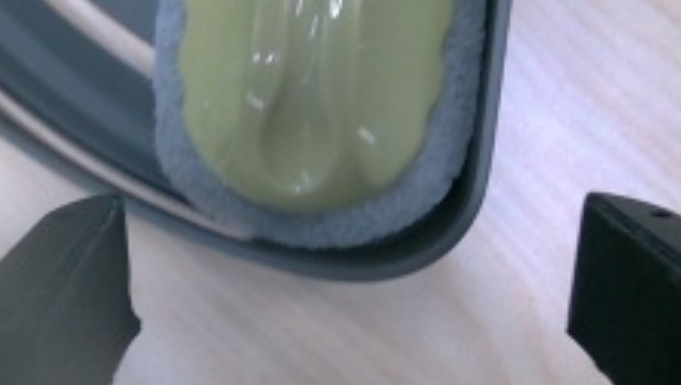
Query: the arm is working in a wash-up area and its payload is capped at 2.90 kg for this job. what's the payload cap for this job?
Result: the payload is capped at 2.90 kg.
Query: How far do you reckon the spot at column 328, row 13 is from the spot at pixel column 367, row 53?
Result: 0.5 inches.
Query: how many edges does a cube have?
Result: twelve edges
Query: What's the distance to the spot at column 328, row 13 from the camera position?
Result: 5.6 inches.
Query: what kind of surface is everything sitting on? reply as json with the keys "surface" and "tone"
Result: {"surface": "wood-grain tabletop", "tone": "light"}
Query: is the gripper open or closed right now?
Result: the gripper is open, with a wide gap between its two jaws.
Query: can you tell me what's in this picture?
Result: a fuzzy grey item with a glossy yellow-green top sits in a dark, rounded tray or dish, with two dark gripper jaws at the lower edges of the view.
